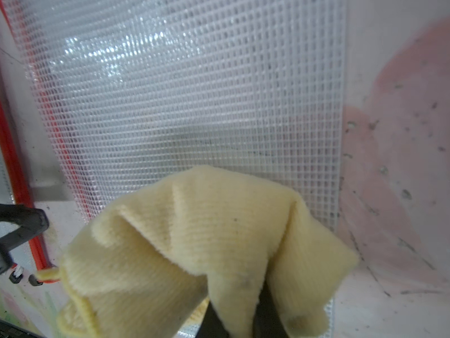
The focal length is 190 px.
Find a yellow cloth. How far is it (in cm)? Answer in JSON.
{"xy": [200, 213], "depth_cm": 7.1}
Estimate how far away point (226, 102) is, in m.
0.089
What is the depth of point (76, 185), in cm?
14.9
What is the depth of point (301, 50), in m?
0.073
